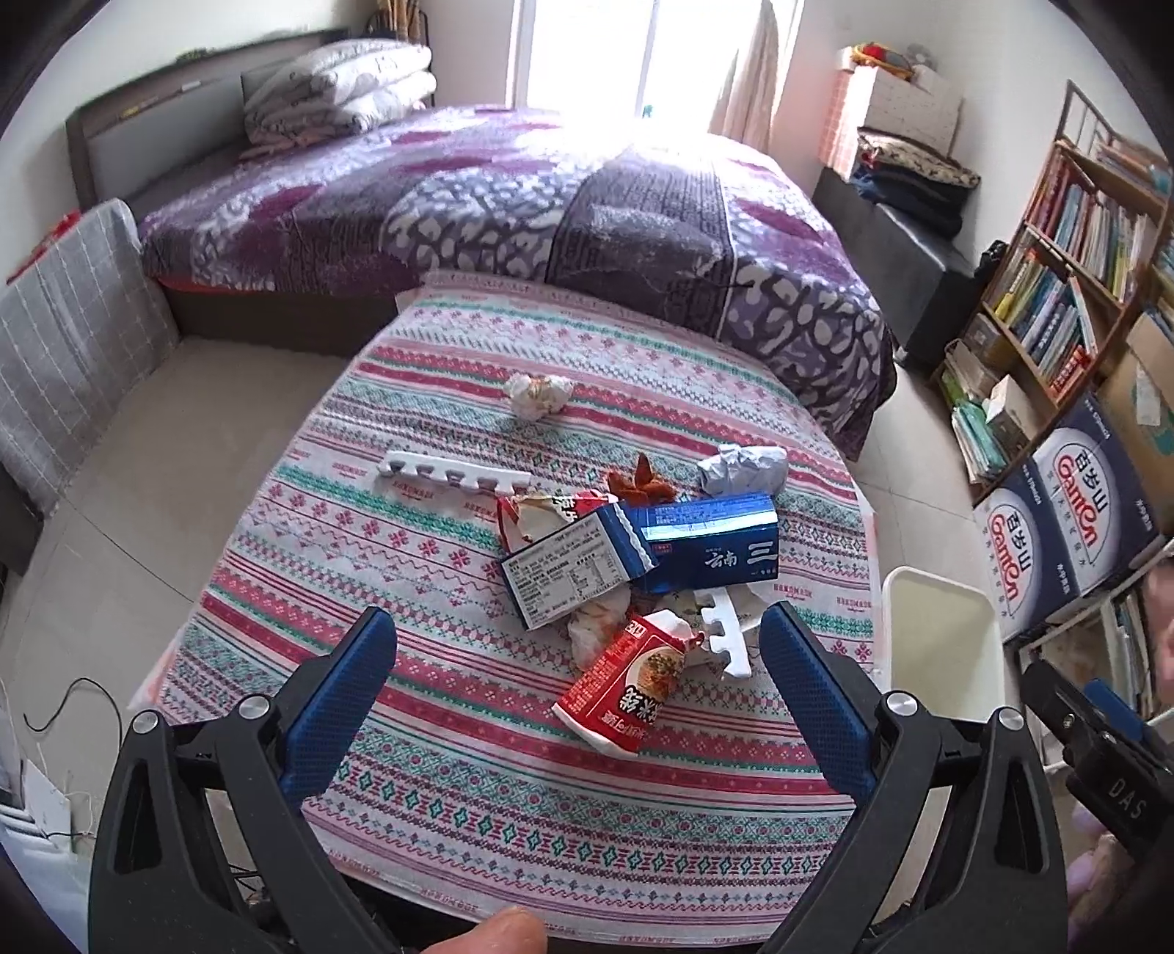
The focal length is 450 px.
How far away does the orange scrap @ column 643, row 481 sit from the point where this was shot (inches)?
15.9 inches
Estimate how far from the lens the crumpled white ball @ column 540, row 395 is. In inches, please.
16.8 inches
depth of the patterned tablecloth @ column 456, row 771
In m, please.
0.259 meters
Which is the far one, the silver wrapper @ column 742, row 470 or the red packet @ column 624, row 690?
The silver wrapper
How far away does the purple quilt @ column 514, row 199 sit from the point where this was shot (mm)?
606 millimeters
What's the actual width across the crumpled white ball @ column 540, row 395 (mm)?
61 millimeters
